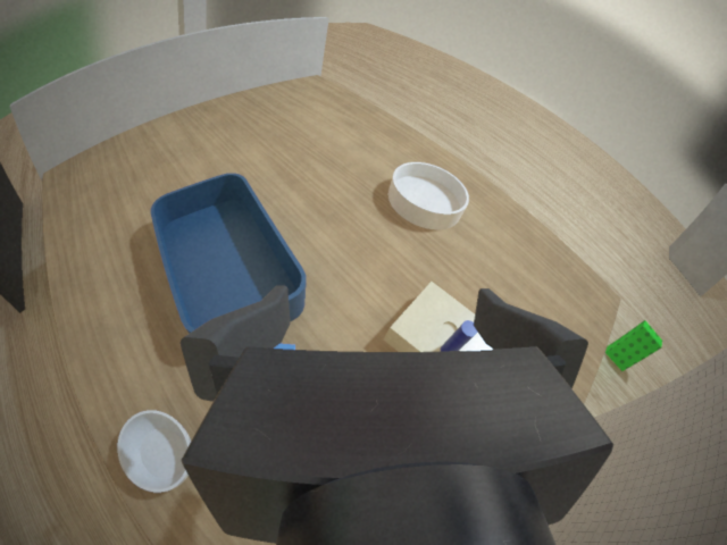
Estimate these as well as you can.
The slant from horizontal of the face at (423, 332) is 0°.
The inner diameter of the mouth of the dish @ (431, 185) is 126mm.
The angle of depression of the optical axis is 52°.
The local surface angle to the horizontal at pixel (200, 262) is 0°.
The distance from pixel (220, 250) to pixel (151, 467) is 284mm.
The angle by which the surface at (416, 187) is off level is 0°.
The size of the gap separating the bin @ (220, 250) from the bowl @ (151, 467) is 83mm.
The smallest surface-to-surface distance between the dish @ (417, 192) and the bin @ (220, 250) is 205mm.
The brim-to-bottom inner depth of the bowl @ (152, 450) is 26mm.
